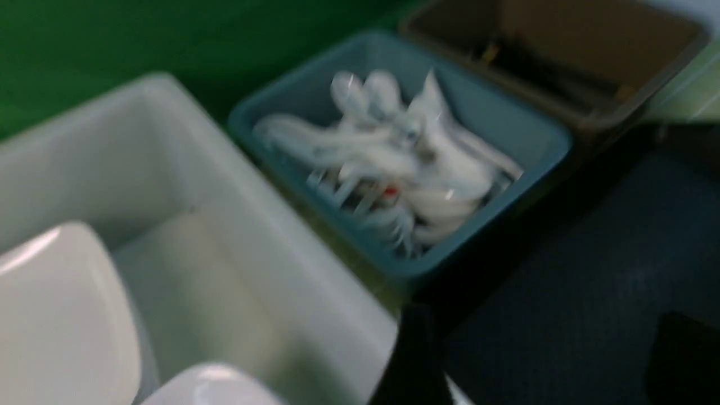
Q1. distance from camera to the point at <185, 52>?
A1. Approximately 54.7 centimeters.

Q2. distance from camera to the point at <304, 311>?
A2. Approximately 39.9 centimeters.

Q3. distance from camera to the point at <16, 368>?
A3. Approximately 44.8 centimeters.

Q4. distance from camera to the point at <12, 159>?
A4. Approximately 47.3 centimeters.

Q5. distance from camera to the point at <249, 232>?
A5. Approximately 43.9 centimeters.

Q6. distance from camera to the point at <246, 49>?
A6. Approximately 58.7 centimeters.

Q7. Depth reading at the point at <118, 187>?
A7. Approximately 54.4 centimeters.

